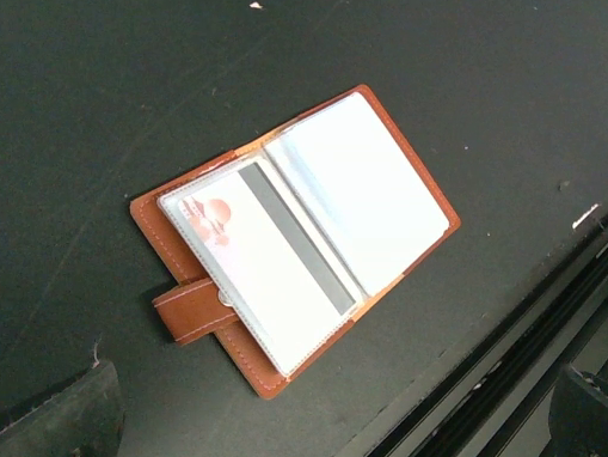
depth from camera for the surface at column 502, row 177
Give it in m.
I'd estimate 0.32 m.
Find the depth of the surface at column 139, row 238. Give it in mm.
Looks like 205 mm.
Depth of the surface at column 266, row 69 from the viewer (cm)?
About 26 cm.
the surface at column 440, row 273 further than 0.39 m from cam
No.
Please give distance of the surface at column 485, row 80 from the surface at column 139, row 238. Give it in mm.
That's roughly 270 mm.
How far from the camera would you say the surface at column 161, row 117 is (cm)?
It's about 23 cm away.
